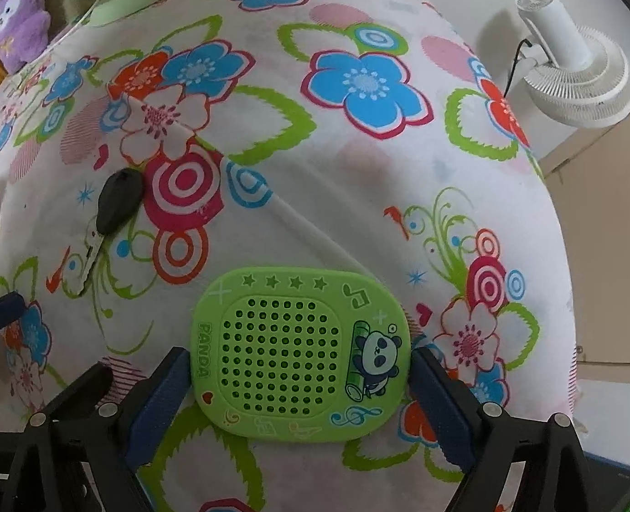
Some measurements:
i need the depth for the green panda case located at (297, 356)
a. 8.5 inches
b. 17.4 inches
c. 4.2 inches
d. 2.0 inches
c. 4.2 inches
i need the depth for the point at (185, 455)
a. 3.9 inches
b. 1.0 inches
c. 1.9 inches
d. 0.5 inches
a. 3.9 inches
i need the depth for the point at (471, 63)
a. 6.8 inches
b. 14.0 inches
a. 6.8 inches
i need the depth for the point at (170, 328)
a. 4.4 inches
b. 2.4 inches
a. 4.4 inches
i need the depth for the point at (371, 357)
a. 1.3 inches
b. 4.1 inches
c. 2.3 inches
b. 4.1 inches
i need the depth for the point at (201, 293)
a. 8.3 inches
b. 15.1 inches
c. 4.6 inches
c. 4.6 inches
